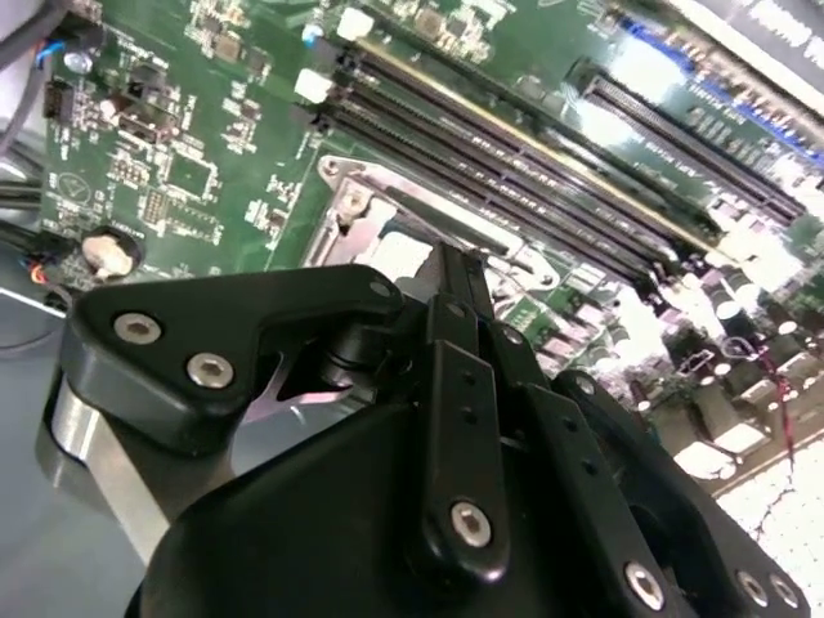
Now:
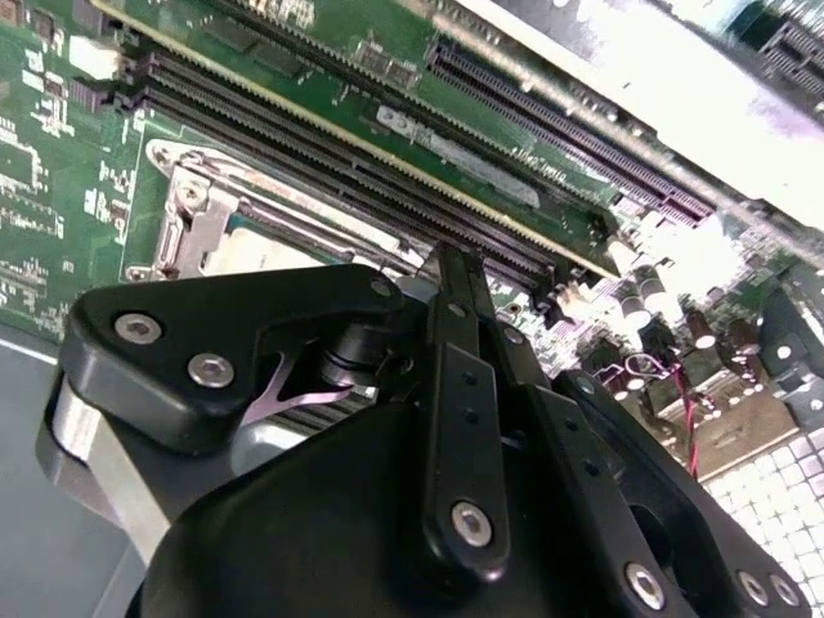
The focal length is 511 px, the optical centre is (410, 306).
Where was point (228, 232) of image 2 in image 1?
[380, 237]
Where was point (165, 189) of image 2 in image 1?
[327, 199]
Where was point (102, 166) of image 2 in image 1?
[272, 179]
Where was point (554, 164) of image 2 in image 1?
[667, 175]
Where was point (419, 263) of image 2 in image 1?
[541, 262]
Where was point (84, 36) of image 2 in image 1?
[313, 68]
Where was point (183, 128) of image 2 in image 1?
[355, 145]
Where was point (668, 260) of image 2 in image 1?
[755, 257]
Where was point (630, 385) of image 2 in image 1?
[716, 370]
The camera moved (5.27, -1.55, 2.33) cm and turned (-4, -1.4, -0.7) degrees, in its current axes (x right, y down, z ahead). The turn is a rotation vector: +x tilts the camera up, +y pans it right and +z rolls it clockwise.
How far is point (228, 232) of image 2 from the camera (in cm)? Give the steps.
Match in image 1: (380, 237)
Lens distortion: small
Without the rotation = (380, 237) rotated by (4, 1.4, 0.7) degrees = (393, 200)
Parallax in x = 393 − 228 = 165 px
Pixels from centre = 393 − 410 = -17 px
Depth = (focal length × move right − pixels from centre × move ahead) / parallax = (511 × 5.27 − (-17) × 2.33) / 165 = (2692.97 − (-39.61)) / 165 = 2732.58 / 165 = 16.6 cm
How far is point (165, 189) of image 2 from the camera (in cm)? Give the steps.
Match in image 1: (327, 199)
Lens distortion: small
Without the rotation = (327, 199) rotated by (4, 1.4, 0.7) degrees = (340, 161)
Parallax in x = 340 − 165 = 175 px
Pixels from centre = 340 − 410 = -70 px
Depth = (focal length × move right − pixels from centre × move ahead) / parallax = (511 × 5.27 − (-70) × 2.33) / 175 = (2692.97 − (-163.1)) / 175 = 2856.07 / 175 = 16.3 cm
